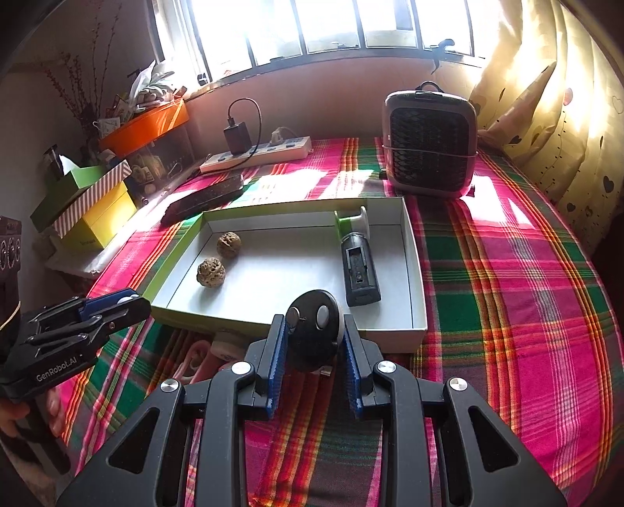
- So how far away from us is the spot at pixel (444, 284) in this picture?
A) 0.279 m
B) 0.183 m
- B
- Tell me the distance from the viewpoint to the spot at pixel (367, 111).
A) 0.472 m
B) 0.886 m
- A
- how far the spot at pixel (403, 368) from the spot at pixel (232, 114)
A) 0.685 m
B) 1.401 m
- A
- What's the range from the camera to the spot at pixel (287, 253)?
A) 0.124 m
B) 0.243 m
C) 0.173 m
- B
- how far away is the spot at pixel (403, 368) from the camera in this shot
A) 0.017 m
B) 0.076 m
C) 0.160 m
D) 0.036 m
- B
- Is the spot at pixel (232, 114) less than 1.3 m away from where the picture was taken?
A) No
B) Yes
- B
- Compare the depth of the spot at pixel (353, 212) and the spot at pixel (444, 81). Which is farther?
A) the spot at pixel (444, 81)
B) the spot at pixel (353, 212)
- A
